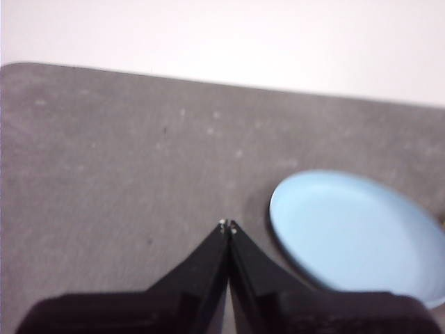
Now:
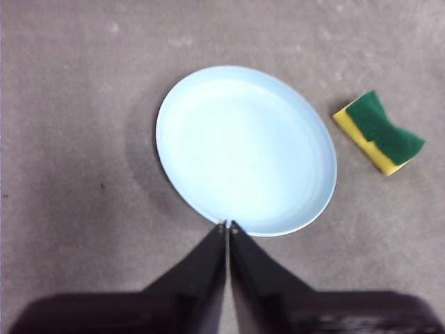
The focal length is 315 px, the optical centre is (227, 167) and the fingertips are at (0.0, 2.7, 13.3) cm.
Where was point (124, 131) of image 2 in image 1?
[242, 213]
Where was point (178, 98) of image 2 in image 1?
[287, 191]
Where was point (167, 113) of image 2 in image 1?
[278, 199]
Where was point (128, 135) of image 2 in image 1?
[246, 216]
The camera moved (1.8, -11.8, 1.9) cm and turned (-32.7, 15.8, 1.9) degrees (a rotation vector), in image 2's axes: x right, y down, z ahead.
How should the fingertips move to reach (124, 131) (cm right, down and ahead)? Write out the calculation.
Same point in image 1: (242, 213)
Lens distortion: small
Corrected for the turn = (242, 213) rotated by (32.7, -15.8, -1.9) degrees = (147, 23)
Shift in y = 23 - 131 = -108 px
Pixels from centre = 23 - 167 = -144 px
Depth = (focal length * move down - pixels from centre * move ahead) / shift = (315 * (-11.8) - (-144) * 1.9) / (-108) = (-3717 - (-273.6)) / (-108) = -3443.4 / (-108) = 31.9 cm
Right of the camera = (x - centre x) * depth / focal length = (124 - 227) * 31.9 / 315 = -10.4 cm
Down from the camera = (y - centre y) * depth / focal length = (131 - 167) * 31.9 / 315 = -3.6 cm
Offset = (right, down, depth) - fingertips = (-10.4, -3.6, 31.9) - (0.0, 2.7, 13.3) = (-10.4, -6.3, 18.6) cm
Is that point where the fingertips would close? no
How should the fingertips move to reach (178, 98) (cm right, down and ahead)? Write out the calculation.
Same point in image 1: (287, 191)
Lens distortion: small
Corrected for the turn = (287, 191) rotated by (32.7, -15.8, -1.9) degrees = (196, -4)
Shift in y = -4 - 98 = -102 px
Pixels from centre = -4 - 167 = -171 px
Depth = (focal length * move down - pixels from centre * move ahead) / shift = (315 * (-11.8) - (-171) * 1.9) / (-102) = (-3717 - (-324.9)) / (-102) = -3392.1 / (-102) = 33.3 cm
Right of the camera = (x - centre x) * depth / focal length = (178 - 227) * 33.3 / 315 = -5.2 cm
Down from the camera = (y - centre y) * depth / focal length = (98 - 167) * 33.3 / 315 = -7.3 cm
Offset = (right, down, depth) - fingertips = (-5.2, -7.3, 33.3) - (0.0, 2.7, 13.3) = (-5.2, -10.0, 20.0) cm
Is that point where the fingertips would close? no
